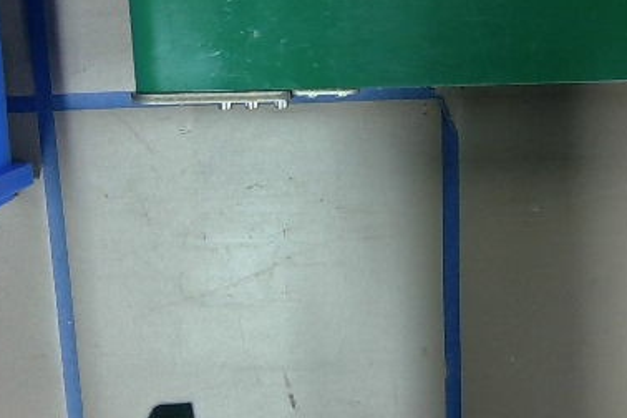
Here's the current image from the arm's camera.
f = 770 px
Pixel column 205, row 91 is 6.9 centimeters above the table.
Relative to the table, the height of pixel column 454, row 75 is 7.1 centimeters.
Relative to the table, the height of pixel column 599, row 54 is 7.1 centimeters.
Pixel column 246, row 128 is 0.0 centimeters above the table.
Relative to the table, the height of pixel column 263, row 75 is 7.0 centimeters.
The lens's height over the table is 45.3 centimeters.
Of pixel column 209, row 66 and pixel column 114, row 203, pixel column 114, row 203 is lower.
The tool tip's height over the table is 30.4 centimeters.
